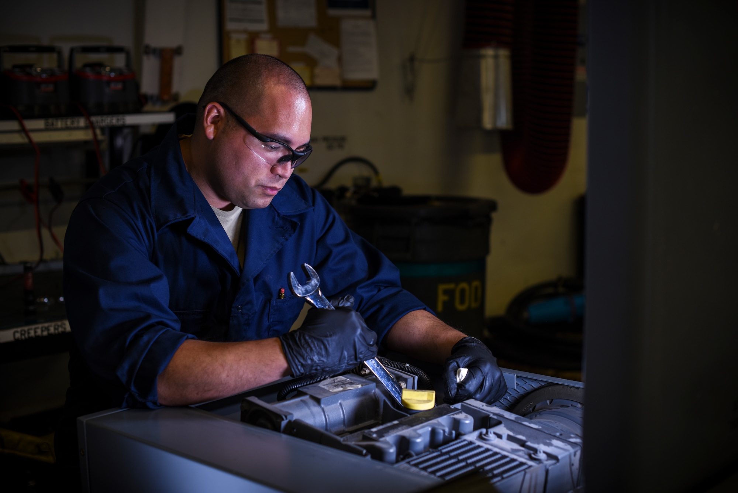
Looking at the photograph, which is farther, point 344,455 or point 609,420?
point 344,455

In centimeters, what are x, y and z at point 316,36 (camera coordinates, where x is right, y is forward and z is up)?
(-25, 314, 99)

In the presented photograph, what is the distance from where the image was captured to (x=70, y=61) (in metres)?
2.29

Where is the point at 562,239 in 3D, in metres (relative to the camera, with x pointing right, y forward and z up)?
(1.31, 4.47, 0.04)

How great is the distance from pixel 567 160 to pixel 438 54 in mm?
928

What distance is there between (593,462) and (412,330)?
84 centimetres

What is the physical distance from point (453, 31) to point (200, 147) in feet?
8.58

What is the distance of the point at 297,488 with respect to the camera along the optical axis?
68 centimetres

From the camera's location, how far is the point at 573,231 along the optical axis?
4523 millimetres

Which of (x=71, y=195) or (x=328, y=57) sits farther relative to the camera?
(x=328, y=57)

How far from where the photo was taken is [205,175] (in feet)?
4.44

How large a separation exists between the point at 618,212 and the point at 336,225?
1.07 meters

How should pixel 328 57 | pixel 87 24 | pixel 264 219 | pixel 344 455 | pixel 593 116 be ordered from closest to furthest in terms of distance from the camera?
pixel 593 116 < pixel 344 455 < pixel 264 219 < pixel 87 24 < pixel 328 57

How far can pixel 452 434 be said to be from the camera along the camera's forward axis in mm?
879

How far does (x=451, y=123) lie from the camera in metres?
3.73

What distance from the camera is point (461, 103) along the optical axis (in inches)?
136

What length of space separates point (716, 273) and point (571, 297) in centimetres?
353

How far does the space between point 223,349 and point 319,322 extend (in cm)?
16

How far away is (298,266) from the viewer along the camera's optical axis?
1.43 meters

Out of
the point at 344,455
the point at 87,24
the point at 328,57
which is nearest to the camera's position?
the point at 344,455

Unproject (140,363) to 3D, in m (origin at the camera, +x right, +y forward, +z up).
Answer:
(-0.34, 0.99, -0.17)

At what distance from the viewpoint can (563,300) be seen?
154 inches

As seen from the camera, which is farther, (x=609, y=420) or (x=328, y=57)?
(x=328, y=57)
